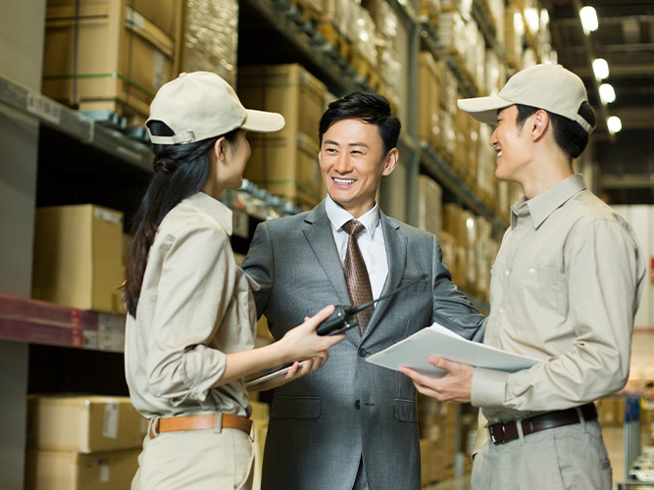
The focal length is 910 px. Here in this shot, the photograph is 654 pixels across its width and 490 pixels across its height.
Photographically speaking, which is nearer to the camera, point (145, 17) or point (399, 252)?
point (399, 252)

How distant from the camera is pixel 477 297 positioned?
1029cm

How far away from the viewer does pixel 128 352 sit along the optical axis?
2109mm

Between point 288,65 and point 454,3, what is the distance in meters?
3.80

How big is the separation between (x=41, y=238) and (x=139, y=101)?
75 cm

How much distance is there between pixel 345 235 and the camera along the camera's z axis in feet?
9.76

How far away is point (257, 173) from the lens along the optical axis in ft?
18.4

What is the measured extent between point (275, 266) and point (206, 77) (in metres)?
0.88

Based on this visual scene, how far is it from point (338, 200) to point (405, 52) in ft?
18.1

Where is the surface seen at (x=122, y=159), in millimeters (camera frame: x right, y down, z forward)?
(-1014, -425, 4497)

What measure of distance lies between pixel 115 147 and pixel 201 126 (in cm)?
211

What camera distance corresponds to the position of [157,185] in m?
2.12

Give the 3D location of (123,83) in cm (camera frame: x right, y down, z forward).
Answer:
(-89, -70, 396)

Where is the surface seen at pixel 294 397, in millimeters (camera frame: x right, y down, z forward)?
(-98, 461, 2754)

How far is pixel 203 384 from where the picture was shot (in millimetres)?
1924

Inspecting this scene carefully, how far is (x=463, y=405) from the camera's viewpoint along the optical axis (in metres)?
10.9

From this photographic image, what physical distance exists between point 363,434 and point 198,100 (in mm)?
1152

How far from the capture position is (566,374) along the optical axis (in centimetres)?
210

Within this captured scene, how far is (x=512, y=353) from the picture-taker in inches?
84.8

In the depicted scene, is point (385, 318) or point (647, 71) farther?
point (647, 71)

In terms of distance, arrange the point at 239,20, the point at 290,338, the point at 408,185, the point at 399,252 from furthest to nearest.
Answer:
the point at 408,185, the point at 239,20, the point at 399,252, the point at 290,338

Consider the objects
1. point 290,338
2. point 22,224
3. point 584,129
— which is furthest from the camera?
point 22,224
